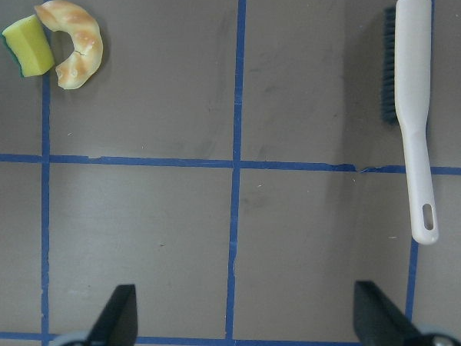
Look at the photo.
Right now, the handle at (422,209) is 30.5 centimeters from the gripper tips.
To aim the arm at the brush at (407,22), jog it 19.9 centimeters right and 19.0 centimeters up.
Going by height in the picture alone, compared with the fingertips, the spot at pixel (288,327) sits lower.
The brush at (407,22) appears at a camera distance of 39.3 centimeters.
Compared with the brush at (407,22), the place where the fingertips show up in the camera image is lower.
